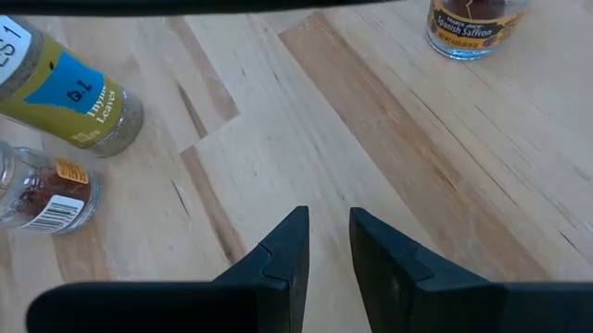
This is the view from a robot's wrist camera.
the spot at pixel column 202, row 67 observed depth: 19 centimetres
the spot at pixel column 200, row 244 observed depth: 16 centimetres
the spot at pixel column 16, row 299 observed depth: 17 centimetres
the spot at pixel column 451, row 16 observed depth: 14 centimetres
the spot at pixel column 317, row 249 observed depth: 14 centimetres
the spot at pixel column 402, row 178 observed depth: 14 centimetres
